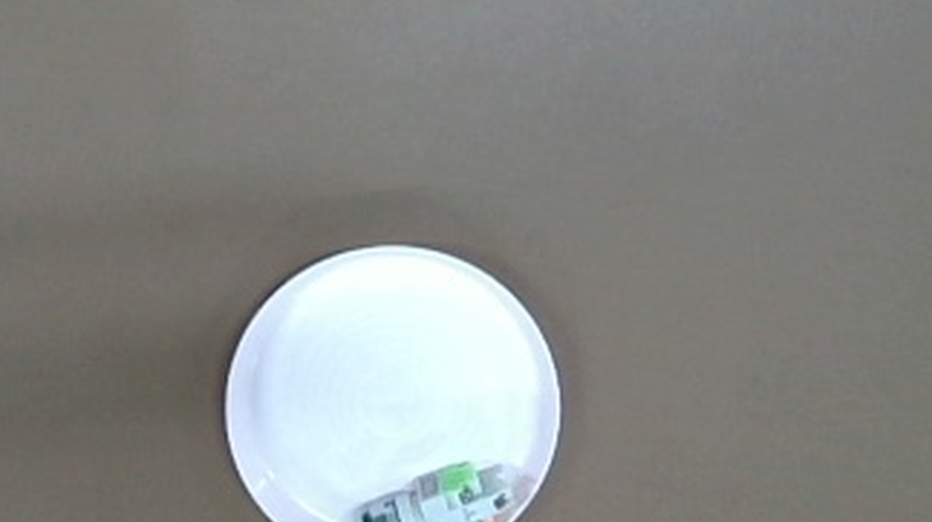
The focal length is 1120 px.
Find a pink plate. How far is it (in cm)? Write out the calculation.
Position in the image: (327, 376)
Edge pixels: (226, 409), (561, 409)
Apparent span = 561 - 226 = 335 px
Real span ~ 18.6 cm
Depth = focal length * real span / apparent span = 1120 * 18.6 / 335 = 62.2 cm
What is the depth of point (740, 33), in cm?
61.1
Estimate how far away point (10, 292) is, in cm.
62.9
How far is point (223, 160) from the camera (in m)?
0.62
